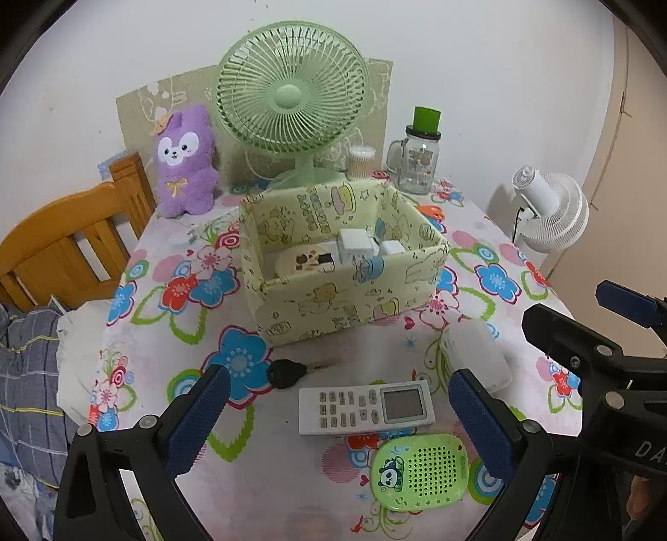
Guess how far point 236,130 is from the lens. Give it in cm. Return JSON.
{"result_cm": 33.6}

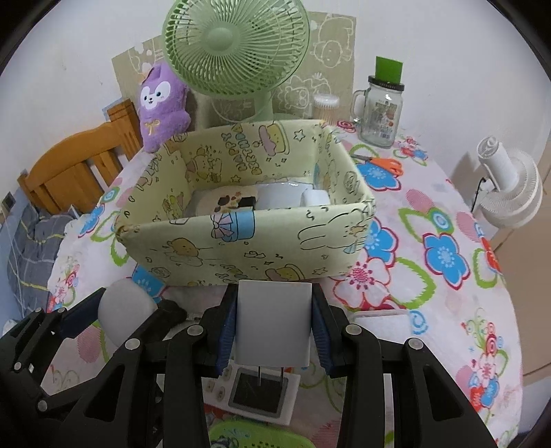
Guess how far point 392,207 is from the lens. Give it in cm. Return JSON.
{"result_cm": 26.3}

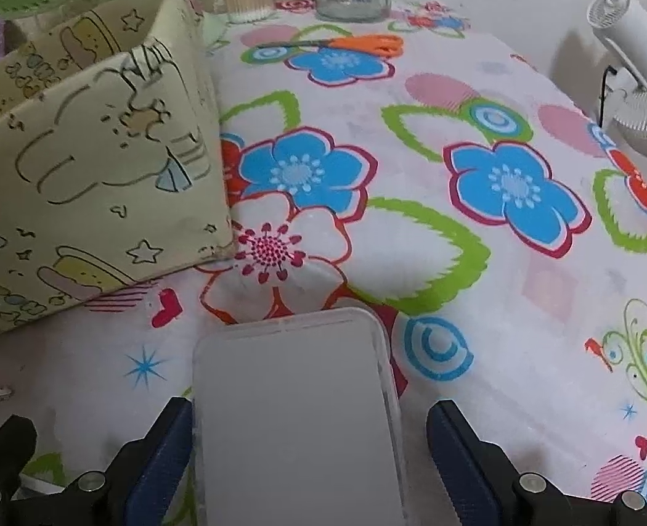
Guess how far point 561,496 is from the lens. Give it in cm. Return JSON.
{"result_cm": 5.9}

